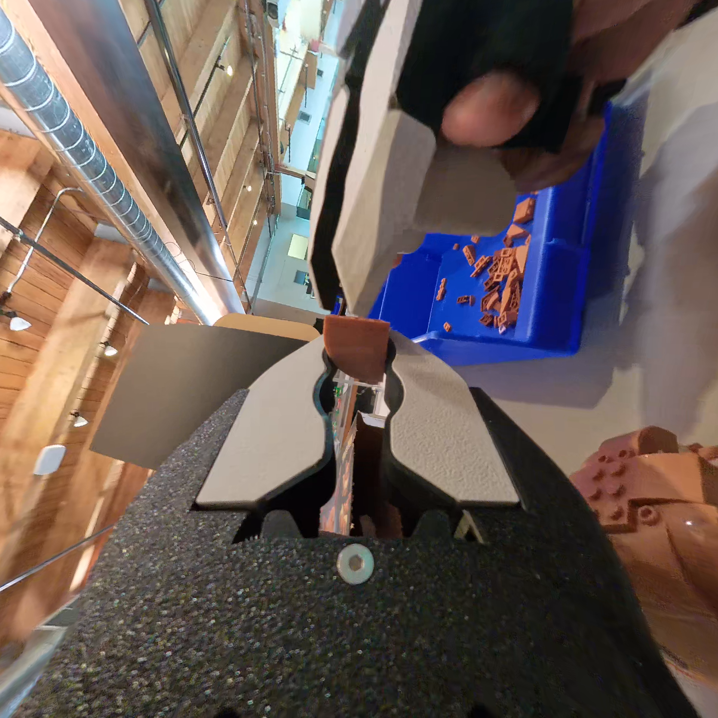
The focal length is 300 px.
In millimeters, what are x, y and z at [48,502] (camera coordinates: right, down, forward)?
(-3552, 1638, 3441)

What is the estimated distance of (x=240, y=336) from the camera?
0.607 metres

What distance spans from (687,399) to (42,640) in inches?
193.21

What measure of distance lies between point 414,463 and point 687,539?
0.250 feet

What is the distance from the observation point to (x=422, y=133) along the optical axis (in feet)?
0.259

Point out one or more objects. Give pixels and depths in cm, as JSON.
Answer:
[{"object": "pale tabletop", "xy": [544, 419], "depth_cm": 21.0}, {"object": "black fingerless glove", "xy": [494, 36], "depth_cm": 7.4}, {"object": "partly built brown brick model", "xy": [641, 505], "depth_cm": 9.3}, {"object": "reddish-brown curved brick", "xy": [355, 347], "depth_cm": 11.1}, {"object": "blue bin", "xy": [551, 322], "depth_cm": 17.3}]

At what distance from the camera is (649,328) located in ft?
0.517

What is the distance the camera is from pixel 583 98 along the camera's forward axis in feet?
0.392

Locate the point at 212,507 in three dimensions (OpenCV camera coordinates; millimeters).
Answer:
(-30, 31, 62)

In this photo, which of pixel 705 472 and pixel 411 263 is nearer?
pixel 705 472

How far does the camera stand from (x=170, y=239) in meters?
3.543

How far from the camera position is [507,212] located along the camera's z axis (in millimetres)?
106

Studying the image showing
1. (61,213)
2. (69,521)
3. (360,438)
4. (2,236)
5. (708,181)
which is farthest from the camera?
(69,521)

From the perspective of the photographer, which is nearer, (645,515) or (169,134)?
(645,515)

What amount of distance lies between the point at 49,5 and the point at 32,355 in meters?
2.609

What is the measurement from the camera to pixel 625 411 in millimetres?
160

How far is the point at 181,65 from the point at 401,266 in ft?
18.043

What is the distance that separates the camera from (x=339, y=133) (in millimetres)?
118
